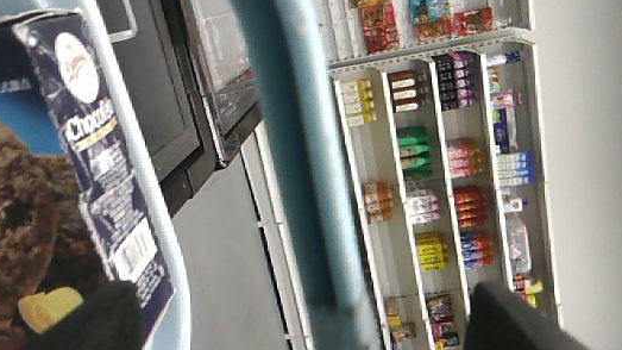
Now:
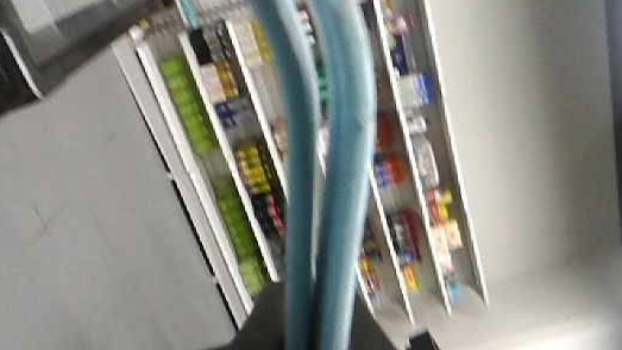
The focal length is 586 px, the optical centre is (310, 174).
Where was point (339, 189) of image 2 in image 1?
moved
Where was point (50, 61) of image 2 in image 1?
[229, 129]
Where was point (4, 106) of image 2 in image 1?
[202, 174]
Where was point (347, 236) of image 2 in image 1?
moved
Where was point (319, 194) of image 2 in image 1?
moved
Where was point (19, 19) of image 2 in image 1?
[213, 91]
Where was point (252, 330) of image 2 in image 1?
on the gripper
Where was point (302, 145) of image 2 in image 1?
moved
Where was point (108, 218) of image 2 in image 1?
[203, 262]
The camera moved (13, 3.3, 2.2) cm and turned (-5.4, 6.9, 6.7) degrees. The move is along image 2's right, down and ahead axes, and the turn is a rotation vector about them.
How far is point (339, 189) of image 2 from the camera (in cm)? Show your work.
Match in image 1: it moved, so can't triangulate
Depth ≈ 8.3 cm
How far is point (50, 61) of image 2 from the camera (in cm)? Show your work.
Match in image 1: (229, 129)
Lens distortion: small
Corrected for the turn = (229, 129) rotated by (5.4, -6.9, -6.7) degrees = (146, 85)
Disparity in x = 146 - 50 = 96 px
Pixels from centre = 146 - 310 = -164 px
Depth = (focal length · move right - pixels from centre · move ahead) / disparity = (586 · 13 - (-164) · 2.2) / 96 = (7618 - (-360.8)) / 96 = 7978.8 / 96 = 83.1 cm
